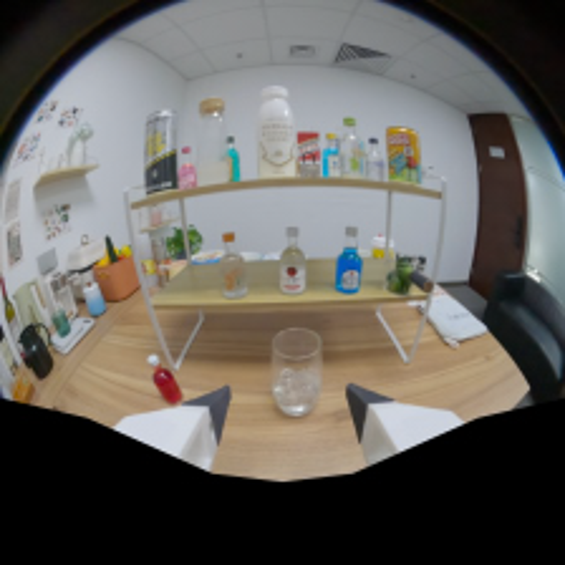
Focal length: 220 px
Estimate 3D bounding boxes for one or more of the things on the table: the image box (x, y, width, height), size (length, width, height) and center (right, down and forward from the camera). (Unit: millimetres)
small red bottle: [146, 356, 36, 48]; [33, 24, 99]; [-190, 164, 298] mm
clear drinking glass: [272, 328, 51, 88]; [68, 64, 135]; [20, 138, 292] mm

